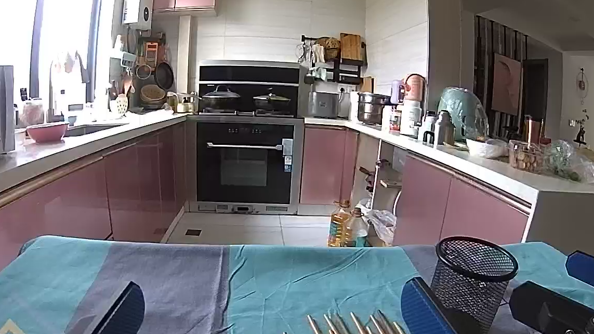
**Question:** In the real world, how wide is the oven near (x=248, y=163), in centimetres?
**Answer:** 87.3 cm

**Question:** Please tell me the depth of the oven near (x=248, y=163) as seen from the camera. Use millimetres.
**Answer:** 2458 mm

